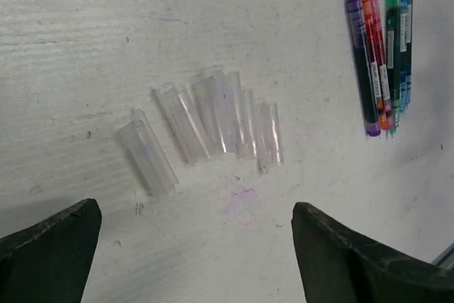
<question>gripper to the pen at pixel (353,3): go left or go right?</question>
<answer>Right.</answer>
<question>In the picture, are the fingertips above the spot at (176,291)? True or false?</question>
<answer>True.</answer>
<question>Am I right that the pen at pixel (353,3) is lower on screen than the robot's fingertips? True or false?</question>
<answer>False.</answer>
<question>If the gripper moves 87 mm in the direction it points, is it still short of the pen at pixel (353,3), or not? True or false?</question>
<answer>true</answer>
